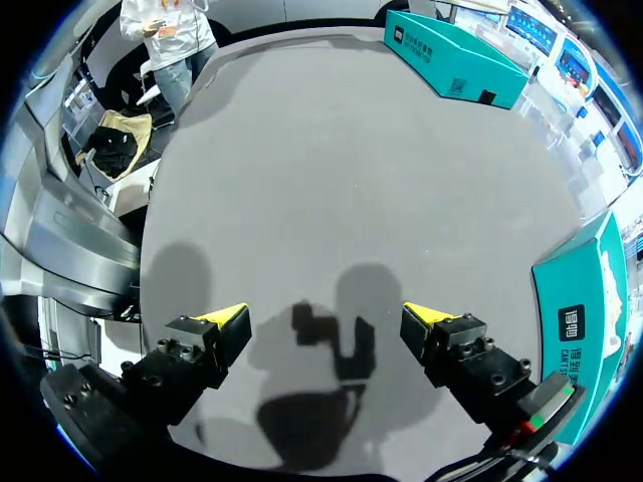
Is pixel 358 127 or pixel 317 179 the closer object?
pixel 317 179

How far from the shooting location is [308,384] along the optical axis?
0.189 metres

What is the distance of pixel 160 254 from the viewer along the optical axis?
0.248 metres

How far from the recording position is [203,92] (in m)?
0.401

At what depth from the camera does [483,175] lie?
11.09 inches

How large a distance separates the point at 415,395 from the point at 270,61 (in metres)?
0.759

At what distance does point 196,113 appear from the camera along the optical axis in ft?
1.194

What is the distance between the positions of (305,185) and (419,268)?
0.589 feet

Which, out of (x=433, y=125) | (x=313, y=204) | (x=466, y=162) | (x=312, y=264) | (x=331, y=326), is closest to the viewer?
(x=331, y=326)

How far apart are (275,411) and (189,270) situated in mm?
209

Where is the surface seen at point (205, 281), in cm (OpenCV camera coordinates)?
(-15.3, 6.4, 23.4)

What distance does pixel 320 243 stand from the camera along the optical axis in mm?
249

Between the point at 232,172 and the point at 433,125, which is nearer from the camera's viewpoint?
the point at 232,172

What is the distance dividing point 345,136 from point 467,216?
0.728ft

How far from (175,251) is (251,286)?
0.135 meters

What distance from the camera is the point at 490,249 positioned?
236 mm

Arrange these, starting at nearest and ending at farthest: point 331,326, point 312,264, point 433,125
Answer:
1. point 331,326
2. point 312,264
3. point 433,125

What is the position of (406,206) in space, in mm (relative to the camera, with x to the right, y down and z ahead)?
(104, -32, 264)

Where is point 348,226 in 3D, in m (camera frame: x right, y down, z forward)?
(0.026, -0.006, 0.256)

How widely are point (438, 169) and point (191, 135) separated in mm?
458

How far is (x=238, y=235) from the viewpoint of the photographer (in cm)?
25.6

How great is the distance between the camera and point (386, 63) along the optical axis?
42.1 cm

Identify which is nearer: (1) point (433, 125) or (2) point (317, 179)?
(2) point (317, 179)
